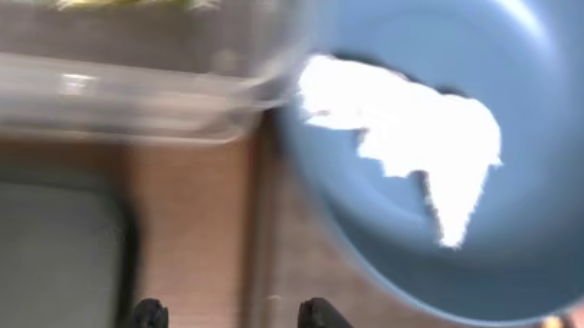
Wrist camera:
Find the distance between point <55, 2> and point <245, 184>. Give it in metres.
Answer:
Estimated: 0.13 meters.
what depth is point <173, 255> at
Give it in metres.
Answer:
Roughly 0.22 meters from the viewpoint.
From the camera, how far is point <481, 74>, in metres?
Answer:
About 0.27 meters.
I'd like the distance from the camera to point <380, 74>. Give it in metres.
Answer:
0.24 meters, roughly.
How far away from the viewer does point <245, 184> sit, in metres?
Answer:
It's about 0.23 meters away.
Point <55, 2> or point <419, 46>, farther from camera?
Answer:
Point <419, 46>, I'd say.
